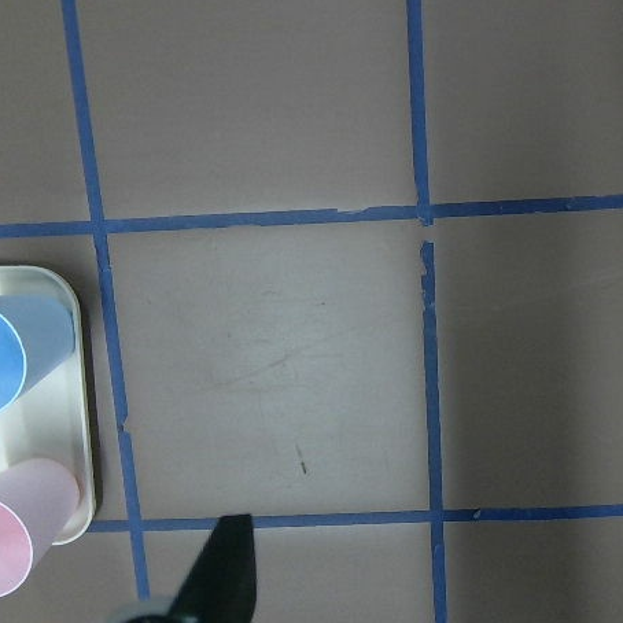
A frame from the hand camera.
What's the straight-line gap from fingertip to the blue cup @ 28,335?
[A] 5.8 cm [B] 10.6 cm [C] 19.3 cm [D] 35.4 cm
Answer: [D] 35.4 cm
